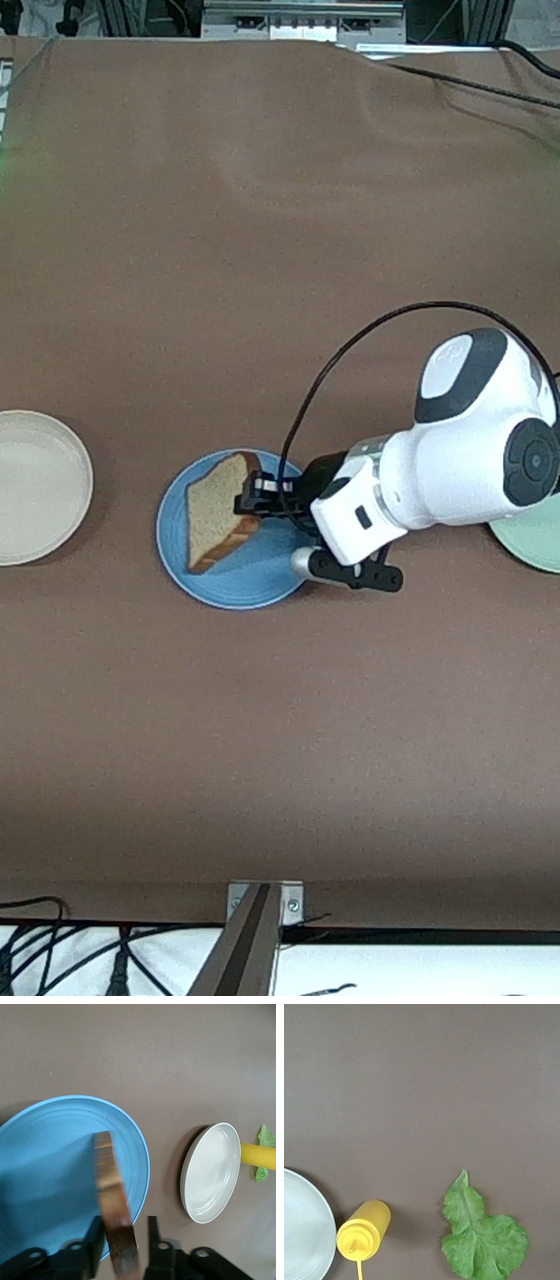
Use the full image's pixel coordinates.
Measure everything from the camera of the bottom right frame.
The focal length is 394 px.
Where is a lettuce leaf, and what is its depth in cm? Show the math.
Position in the image: (481, 1242)
Endpoints: (443, 1205), (511, 1273)
Size in pixels = sqrt((511 - 443)^2 + (1273 - 1205)^2) = 96 px
Physical size: about 14.3 cm
Distance from the camera = focal length * physical size / size in pixels = 394 * 14.3 / 96 = 58.7 cm
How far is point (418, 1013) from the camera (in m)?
0.55
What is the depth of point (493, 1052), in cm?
55.9
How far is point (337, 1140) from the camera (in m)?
0.56
